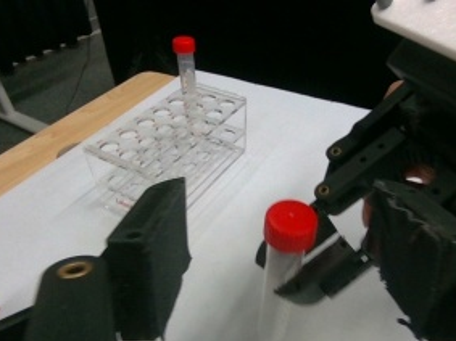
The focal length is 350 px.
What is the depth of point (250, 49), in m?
1.094
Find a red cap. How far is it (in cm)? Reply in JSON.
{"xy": [290, 229], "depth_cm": 13.5}
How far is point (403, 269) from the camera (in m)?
0.081
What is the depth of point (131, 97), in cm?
56.6
